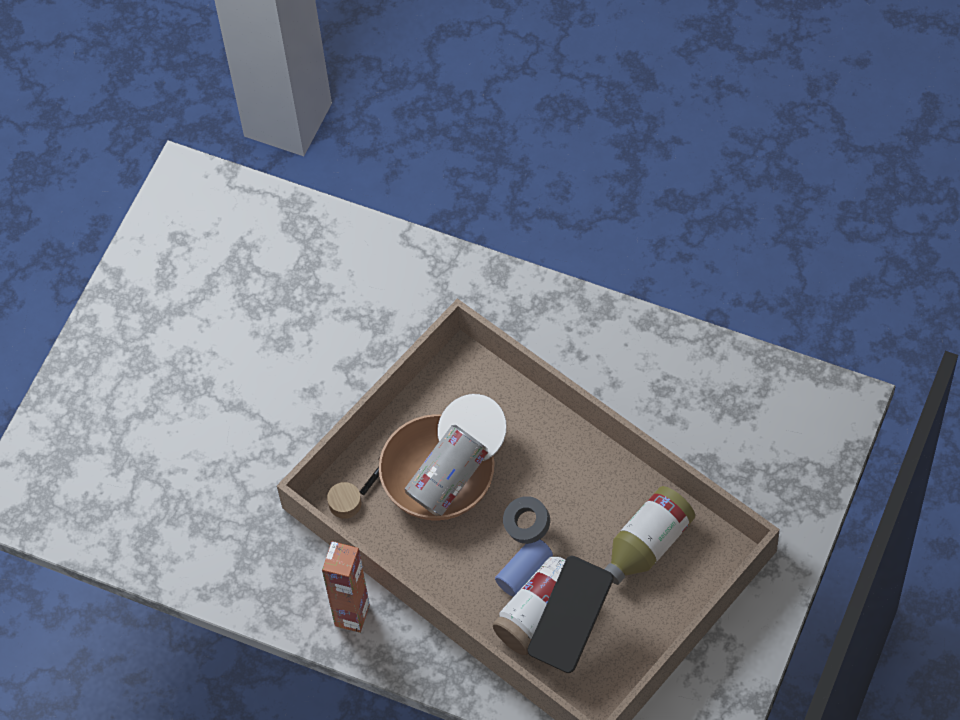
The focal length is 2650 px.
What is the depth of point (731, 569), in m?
3.795
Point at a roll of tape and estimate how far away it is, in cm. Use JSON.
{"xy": [535, 528], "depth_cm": 377.3}
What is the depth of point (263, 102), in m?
4.998
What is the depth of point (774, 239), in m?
4.983
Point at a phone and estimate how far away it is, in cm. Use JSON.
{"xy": [570, 614], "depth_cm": 368.0}
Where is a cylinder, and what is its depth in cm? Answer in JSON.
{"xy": [344, 500], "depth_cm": 384.9}
